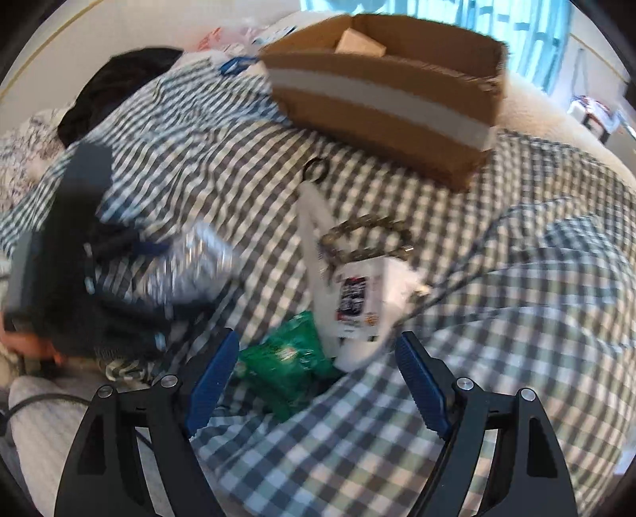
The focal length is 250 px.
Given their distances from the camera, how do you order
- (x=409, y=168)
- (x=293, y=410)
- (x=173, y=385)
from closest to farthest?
(x=173, y=385) → (x=293, y=410) → (x=409, y=168)

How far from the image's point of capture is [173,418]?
0.172ft

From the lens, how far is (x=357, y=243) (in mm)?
226

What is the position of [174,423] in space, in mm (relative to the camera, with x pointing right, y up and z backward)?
(-42, -46, -51)

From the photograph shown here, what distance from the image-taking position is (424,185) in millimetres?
235

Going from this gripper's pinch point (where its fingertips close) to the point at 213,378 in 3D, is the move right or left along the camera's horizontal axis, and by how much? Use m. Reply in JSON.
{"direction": "left", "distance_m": 0.040}

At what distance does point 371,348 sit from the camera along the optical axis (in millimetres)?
170

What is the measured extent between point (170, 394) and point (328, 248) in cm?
18.7

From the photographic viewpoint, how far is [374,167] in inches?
9.97

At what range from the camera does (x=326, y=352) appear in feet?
0.623

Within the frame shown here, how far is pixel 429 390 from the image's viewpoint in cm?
7.2

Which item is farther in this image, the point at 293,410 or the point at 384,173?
the point at 384,173

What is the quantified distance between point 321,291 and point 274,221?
0.091 metres

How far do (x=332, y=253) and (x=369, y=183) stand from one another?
9.2 cm

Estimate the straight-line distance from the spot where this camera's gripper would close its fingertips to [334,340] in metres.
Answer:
0.065

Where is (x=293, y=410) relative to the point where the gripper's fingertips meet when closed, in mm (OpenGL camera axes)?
(-20, -82, -45)

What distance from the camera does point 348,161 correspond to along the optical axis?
263mm

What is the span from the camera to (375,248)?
0.222 m

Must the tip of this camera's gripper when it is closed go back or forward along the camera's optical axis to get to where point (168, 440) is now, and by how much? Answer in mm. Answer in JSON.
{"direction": "back", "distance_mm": 85}

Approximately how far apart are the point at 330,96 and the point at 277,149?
9.9cm

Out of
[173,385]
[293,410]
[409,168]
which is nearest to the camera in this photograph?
[173,385]

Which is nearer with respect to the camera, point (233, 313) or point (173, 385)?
point (173, 385)

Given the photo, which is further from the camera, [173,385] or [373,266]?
[373,266]

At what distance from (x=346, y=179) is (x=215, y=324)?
0.205 m

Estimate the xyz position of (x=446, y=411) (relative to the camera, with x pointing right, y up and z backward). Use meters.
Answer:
(0.042, -0.047, -0.061)

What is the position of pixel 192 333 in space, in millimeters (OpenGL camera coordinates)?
(-122, -66, -210)

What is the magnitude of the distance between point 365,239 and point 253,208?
0.400ft
